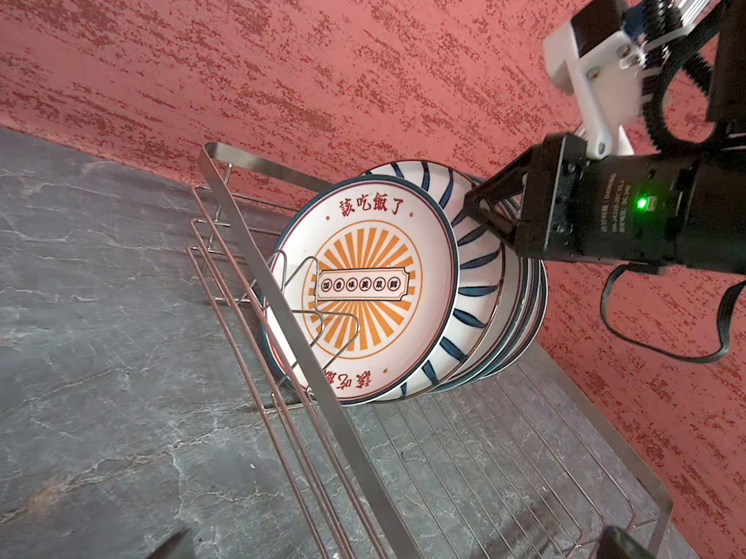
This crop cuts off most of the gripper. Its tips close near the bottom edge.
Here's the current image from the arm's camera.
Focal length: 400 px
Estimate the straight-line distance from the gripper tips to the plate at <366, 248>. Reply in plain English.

Straight-line range from the fingertips to the plate at <366, 248>: 270 mm.

